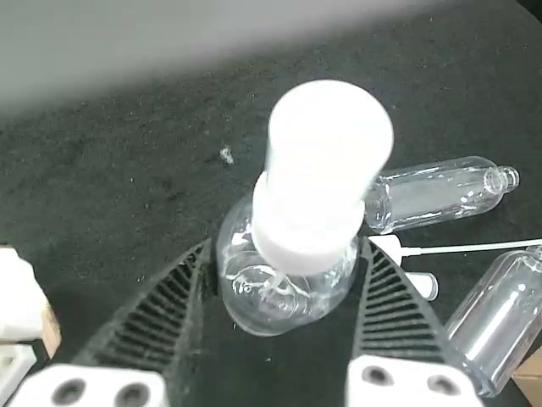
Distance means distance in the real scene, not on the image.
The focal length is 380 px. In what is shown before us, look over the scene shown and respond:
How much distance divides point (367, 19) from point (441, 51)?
2.80 inches

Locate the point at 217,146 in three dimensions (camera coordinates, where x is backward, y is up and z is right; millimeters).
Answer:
(-281, 39, -36)

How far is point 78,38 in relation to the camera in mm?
306

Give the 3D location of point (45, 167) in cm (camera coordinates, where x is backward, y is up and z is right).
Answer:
(-26.2, 2.2, -15.1)

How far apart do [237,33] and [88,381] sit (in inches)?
12.05

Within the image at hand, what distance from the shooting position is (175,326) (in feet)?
0.31

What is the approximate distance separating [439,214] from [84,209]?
0.796 feet

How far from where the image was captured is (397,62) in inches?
12.91

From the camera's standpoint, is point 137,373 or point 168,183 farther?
point 168,183

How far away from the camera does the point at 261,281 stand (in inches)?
4.70

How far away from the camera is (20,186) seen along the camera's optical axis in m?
0.26

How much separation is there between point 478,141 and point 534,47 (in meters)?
0.13

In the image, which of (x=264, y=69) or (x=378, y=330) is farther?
(x=264, y=69)

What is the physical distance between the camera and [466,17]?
14.03 inches

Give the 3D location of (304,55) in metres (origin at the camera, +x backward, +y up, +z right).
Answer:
(-0.322, 0.121, 0.032)

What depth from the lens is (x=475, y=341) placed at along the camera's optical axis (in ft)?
0.76

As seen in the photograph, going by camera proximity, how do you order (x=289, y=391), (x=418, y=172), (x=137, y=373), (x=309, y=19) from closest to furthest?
(x=137, y=373) < (x=289, y=391) < (x=418, y=172) < (x=309, y=19)

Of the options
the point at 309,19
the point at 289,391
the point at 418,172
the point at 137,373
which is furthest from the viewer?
the point at 309,19

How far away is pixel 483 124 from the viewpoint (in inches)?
12.28

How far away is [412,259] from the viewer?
26.3 centimetres

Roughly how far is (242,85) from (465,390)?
269 mm

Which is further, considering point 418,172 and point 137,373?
point 418,172

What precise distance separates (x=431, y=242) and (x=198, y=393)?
18.0 cm
